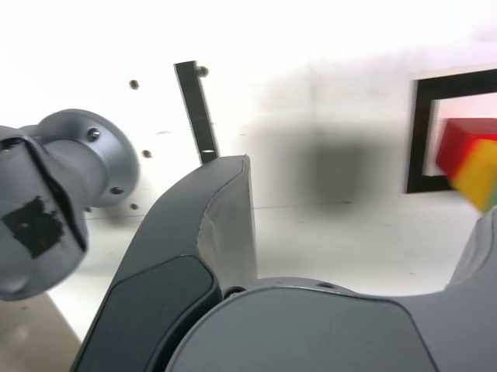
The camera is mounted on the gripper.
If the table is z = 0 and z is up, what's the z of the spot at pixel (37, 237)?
About 11.6 cm.
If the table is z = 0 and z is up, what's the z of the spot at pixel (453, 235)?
About 0.0 cm.
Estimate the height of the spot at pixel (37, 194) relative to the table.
About 10.0 cm.
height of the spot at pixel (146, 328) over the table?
About 22.7 cm.
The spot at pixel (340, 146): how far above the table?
About 0.0 cm.
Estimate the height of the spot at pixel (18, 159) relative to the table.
About 9.9 cm.
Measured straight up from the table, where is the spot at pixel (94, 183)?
About 4.4 cm.
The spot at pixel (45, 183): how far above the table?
About 8.7 cm.
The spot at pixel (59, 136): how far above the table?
About 2.4 cm.
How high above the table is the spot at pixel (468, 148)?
About 4.1 cm.
